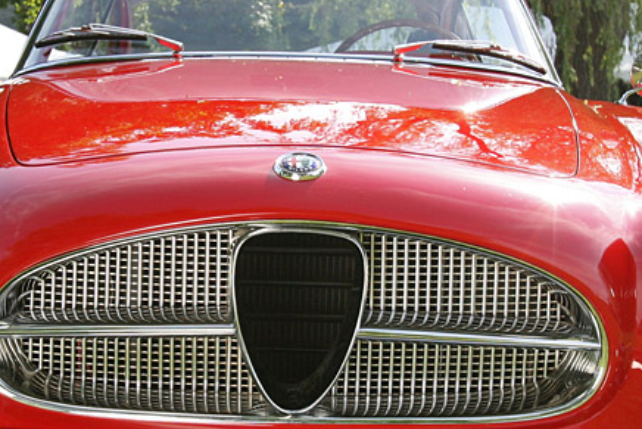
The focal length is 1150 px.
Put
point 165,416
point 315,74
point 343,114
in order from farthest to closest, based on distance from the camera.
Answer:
point 315,74, point 343,114, point 165,416

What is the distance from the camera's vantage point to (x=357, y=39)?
3454 mm

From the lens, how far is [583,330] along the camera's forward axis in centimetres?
216

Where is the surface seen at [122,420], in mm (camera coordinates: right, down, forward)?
(-361, 376, 2080)

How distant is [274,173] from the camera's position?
2.14m

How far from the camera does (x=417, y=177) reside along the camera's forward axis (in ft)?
7.15

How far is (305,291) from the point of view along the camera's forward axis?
7.20 feet

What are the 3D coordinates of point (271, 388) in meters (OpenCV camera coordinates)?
(-0.09, 0.33, 2.19)

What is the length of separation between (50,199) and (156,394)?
415 millimetres

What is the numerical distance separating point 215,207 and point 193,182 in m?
0.08

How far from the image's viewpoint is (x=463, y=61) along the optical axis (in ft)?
10.6

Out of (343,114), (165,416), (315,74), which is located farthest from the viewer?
(315,74)

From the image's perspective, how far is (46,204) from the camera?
213 centimetres

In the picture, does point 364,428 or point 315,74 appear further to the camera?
point 315,74

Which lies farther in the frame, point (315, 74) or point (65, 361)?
point (315, 74)

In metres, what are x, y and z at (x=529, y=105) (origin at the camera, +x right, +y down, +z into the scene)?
(0.51, -0.27, 2.88)

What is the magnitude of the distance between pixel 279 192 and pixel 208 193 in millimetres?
129

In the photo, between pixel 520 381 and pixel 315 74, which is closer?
pixel 520 381

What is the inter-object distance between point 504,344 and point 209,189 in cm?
61

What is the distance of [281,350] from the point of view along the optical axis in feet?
7.23

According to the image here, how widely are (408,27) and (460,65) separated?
1.12 feet

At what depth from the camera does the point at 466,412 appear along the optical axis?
7.08ft

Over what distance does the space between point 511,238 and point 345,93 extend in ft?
2.44
